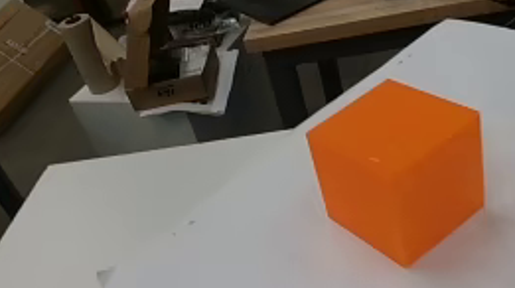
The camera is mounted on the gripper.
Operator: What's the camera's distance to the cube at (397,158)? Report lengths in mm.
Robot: 225
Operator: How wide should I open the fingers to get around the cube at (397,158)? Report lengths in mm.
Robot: 79
